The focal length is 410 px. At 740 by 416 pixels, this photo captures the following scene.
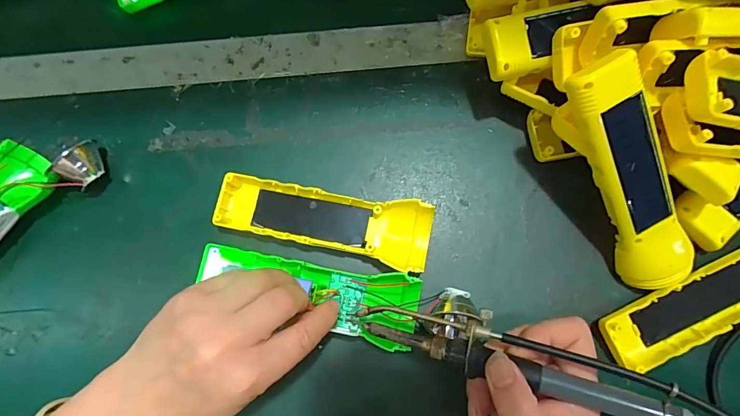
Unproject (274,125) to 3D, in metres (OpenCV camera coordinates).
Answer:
(-0.080, -0.069, 0.344)

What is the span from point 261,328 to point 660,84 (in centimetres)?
29.7

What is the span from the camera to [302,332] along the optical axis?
9.38 inches

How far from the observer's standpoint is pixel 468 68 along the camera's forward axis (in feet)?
1.140

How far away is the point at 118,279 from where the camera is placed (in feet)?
1.065

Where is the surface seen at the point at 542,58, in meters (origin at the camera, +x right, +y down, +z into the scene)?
(0.120, -0.104, 0.285)

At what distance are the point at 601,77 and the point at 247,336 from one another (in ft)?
0.807

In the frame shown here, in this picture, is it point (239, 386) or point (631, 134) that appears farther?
point (631, 134)

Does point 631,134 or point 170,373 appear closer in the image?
point 170,373

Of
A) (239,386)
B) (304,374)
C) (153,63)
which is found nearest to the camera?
(239,386)

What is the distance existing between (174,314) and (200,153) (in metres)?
0.163

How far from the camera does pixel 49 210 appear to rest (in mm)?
335

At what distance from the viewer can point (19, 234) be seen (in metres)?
0.332

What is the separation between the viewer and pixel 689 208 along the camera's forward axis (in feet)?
0.978

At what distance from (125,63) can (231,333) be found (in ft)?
0.920

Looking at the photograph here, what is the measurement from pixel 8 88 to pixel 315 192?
11.44 inches

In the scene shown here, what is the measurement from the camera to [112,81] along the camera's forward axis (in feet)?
1.155

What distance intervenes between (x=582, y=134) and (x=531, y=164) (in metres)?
0.067

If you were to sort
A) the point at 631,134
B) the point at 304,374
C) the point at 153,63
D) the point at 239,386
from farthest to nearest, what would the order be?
the point at 153,63 > the point at 304,374 > the point at 631,134 > the point at 239,386

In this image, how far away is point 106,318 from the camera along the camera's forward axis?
12.48 inches

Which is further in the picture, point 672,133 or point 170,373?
point 672,133

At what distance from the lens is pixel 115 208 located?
336 mm

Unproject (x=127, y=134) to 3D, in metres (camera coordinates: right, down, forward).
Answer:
(-0.206, -0.062, 0.348)
